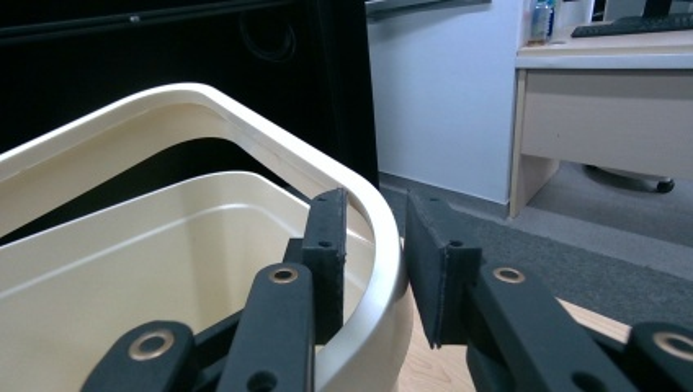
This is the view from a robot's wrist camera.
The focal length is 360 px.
Which of the two, point x=245, y=67 or point x=33, y=267, is further from the camera?
point x=245, y=67
Which of the two, point x=572, y=224 or point x=151, y=203, is further from the camera?
point x=572, y=224
Which of the two, point x=77, y=276 or point x=429, y=67, is further from the camera?
point x=429, y=67
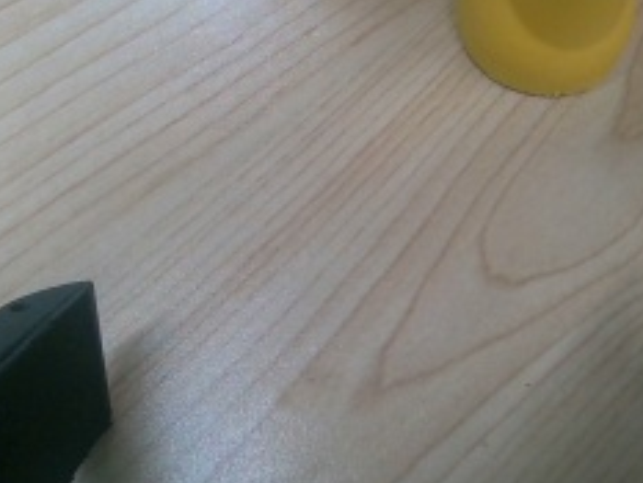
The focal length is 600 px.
Which of the two, point x=51, y=235 or point x=398, y=17, is further from the camera?
point x=398, y=17
